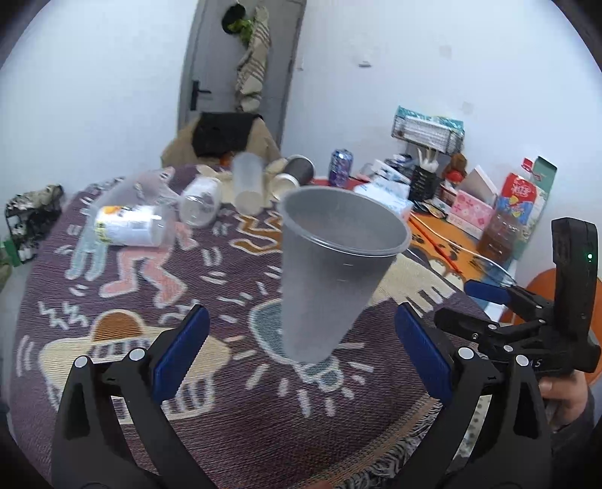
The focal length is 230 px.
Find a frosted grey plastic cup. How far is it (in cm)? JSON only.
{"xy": [339, 228], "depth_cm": 18.1}
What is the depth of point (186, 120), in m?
1.398
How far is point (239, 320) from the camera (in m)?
0.235
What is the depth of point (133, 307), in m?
0.209
